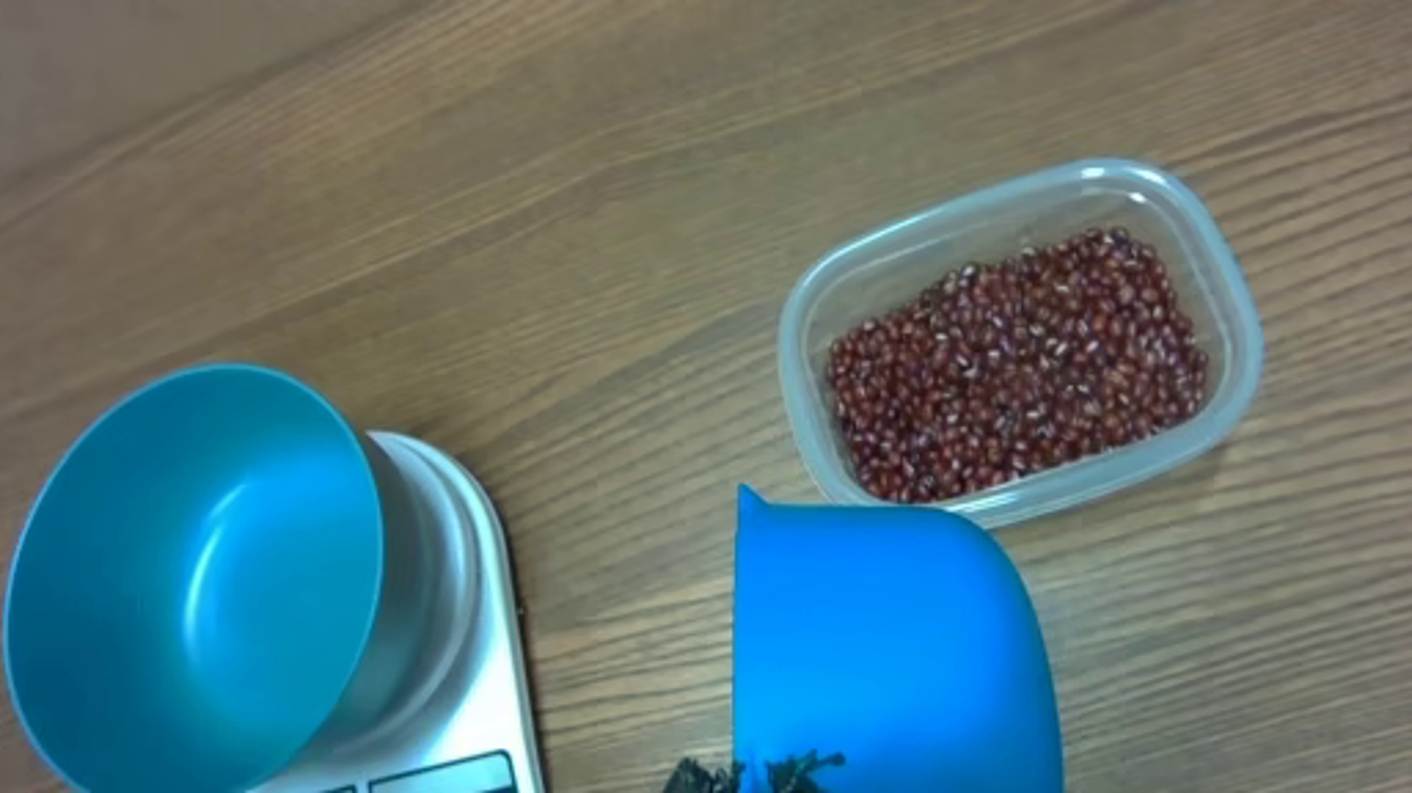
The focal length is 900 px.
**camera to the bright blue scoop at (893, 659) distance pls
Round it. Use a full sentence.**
In camera coordinates, the bright blue scoop at (893, 659) has a depth of 11 centimeters.

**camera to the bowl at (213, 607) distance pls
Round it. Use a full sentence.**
In camera coordinates, the bowl at (213, 607) has a depth of 40 centimeters.

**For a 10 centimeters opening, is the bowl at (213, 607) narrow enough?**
no

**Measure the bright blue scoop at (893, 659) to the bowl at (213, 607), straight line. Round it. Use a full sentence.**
The bright blue scoop at (893, 659) and the bowl at (213, 607) sit about 39 centimeters from each other.

